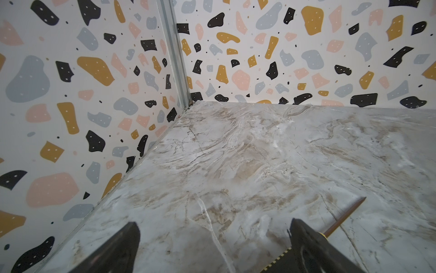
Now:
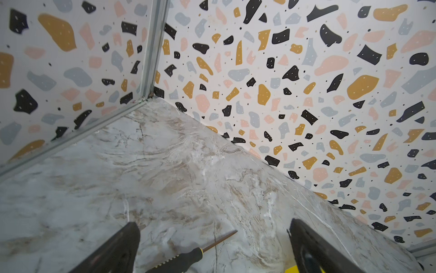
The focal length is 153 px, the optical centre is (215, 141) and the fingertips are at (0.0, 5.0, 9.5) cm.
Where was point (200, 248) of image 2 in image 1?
[319, 233]
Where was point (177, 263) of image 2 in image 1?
[293, 258]
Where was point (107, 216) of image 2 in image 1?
[186, 220]
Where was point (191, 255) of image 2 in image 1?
[309, 245]
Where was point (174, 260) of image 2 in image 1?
[287, 255]
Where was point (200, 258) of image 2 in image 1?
[326, 246]
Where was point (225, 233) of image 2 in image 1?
[346, 206]
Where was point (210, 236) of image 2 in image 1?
[324, 214]
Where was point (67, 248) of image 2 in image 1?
[157, 264]
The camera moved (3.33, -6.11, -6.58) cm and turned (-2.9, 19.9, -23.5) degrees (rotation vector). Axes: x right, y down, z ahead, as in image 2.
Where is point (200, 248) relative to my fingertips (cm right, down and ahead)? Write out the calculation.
In image 1: (319, 233)
Lens distortion: small, but non-square pixels can throw off triangulation
Depth by eye ~ 26.3 cm
Right of the camera ~ -2.6 cm
Down from the camera ~ 17.3 cm
From the fingertips = (right, down, depth) - fingertips = (-2.6, 17.3, 26.3) - (0.0, 5.0, 9.5) = (-2.6, 12.3, 16.8) cm
If I closed now, would that point be between the fingertips? no
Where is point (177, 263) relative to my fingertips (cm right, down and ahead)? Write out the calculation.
In image 1: (293, 258)
Lens distortion: small, but non-square pixels can throw off triangulation
Depth by eye ~ 23.4 cm
Right of the camera ~ -5.8 cm
Down from the camera ~ 17.4 cm
From the fingertips = (right, down, depth) - fingertips = (-5.8, 17.4, 23.4) - (0.0, 5.0, 9.5) = (-5.8, 12.4, 13.9) cm
If I closed now, would that point be between the fingertips? no
